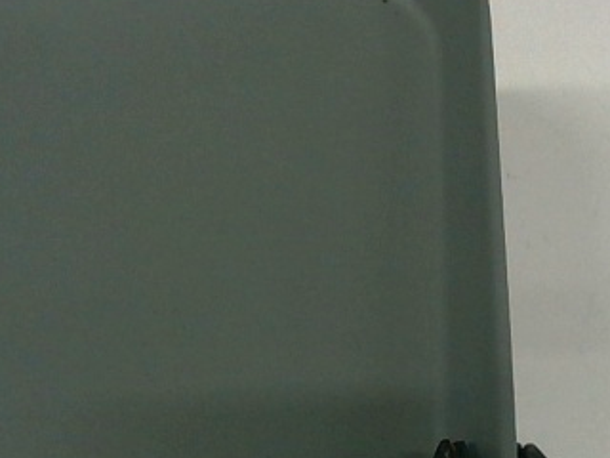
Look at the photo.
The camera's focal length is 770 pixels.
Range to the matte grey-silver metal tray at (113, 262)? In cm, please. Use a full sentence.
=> Relative to the camera, the matte grey-silver metal tray at (113, 262) sits at a depth of 13.2 centimetres.
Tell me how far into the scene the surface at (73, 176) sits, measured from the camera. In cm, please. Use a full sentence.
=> In camera coordinates, the surface at (73, 176) has a depth of 14.3 centimetres.
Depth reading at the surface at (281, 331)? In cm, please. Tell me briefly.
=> The depth of the surface at (281, 331) is 12.2 centimetres.
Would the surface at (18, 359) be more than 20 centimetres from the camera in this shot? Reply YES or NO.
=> NO
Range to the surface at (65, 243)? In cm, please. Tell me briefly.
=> The surface at (65, 243) is at a depth of 13.5 centimetres.
